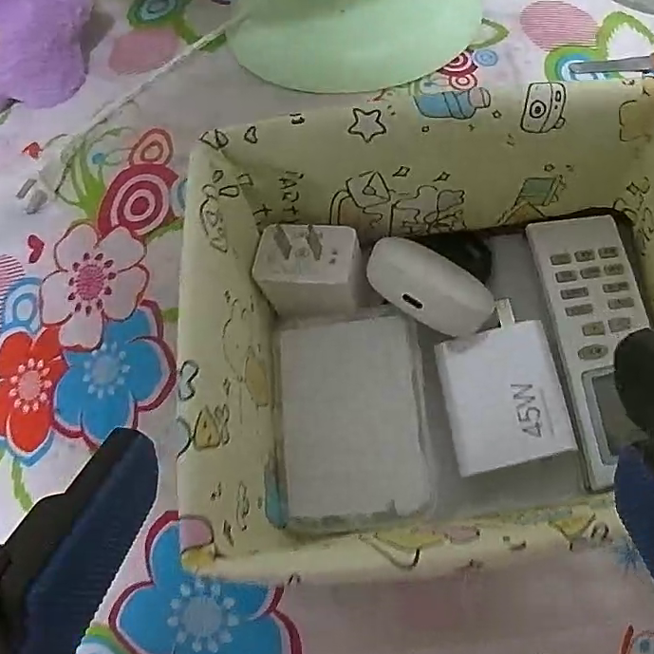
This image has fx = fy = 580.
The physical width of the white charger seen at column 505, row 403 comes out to 5 centimeters.
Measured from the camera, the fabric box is 22 centimeters away.
